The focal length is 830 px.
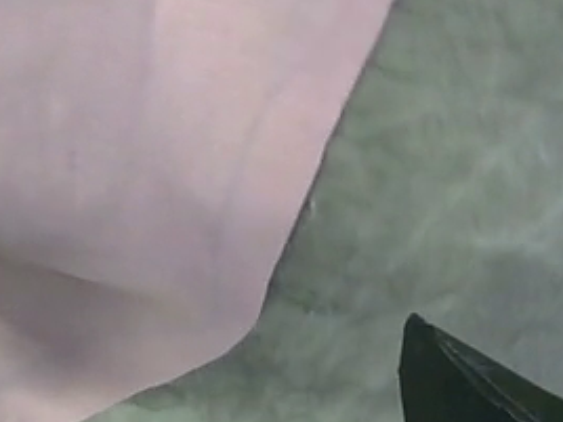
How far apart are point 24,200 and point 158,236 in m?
0.027

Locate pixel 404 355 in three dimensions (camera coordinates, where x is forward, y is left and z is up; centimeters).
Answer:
(15.3, -2.2, -2.6)

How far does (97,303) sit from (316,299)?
0.044 meters

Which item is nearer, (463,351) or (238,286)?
(463,351)

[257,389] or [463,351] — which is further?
[257,389]

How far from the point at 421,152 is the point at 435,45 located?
0.020m

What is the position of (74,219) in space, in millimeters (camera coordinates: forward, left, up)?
(159, 40, -2)

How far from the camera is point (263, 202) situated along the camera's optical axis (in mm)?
161

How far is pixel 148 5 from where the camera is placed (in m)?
0.147

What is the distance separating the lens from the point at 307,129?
15.7 centimetres

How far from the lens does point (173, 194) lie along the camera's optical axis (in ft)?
0.521

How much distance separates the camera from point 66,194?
0.157 m

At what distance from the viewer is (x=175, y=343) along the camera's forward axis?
169 millimetres

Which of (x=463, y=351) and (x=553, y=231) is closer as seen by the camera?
(x=463, y=351)

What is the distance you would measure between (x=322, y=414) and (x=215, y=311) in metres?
0.033

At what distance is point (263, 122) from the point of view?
156mm

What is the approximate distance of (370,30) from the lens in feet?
0.498

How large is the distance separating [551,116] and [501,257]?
0.029 m

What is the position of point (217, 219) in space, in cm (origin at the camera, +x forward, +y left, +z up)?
(16.1, 1.3, -0.2)

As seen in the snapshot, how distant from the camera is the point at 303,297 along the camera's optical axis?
0.168 metres
